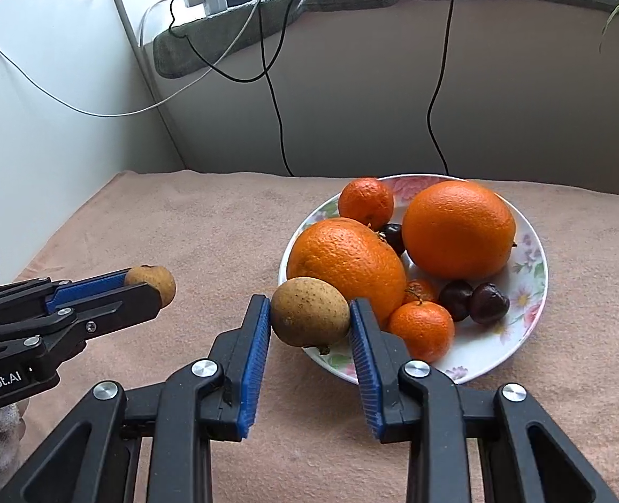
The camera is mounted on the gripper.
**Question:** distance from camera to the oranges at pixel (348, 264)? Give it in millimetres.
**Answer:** The depth is 163 mm.

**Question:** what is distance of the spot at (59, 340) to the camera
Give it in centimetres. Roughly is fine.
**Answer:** That's 10 cm.

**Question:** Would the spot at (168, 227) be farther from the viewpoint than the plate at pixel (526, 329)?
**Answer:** yes

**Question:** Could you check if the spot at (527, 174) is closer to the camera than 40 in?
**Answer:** yes

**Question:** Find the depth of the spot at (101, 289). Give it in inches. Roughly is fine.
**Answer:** It's about 6 in away.

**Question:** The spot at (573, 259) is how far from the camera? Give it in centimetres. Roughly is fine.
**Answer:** It's about 20 cm away.

